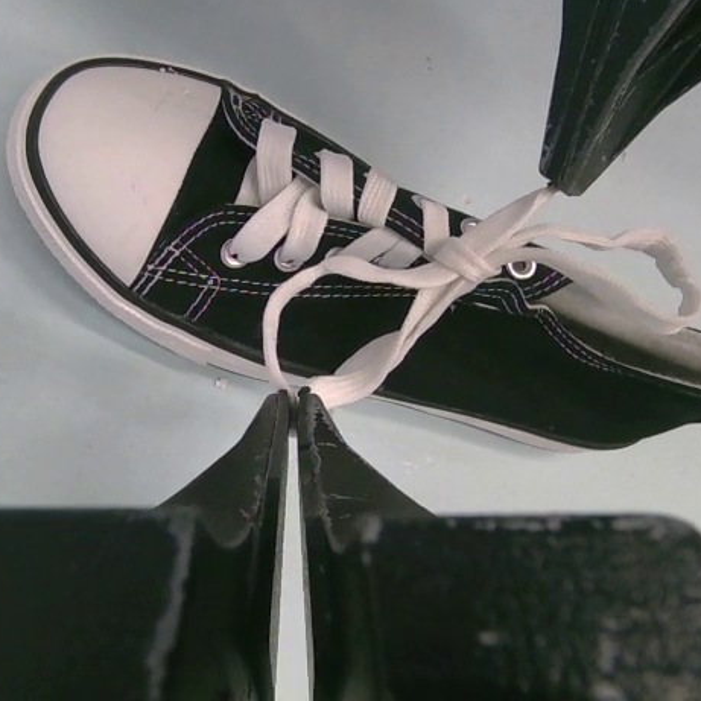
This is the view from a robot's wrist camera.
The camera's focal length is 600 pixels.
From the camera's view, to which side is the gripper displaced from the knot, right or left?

left

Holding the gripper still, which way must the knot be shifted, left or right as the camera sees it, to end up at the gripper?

left

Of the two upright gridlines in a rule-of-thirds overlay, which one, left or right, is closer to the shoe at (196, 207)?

left

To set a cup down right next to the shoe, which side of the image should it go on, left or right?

left

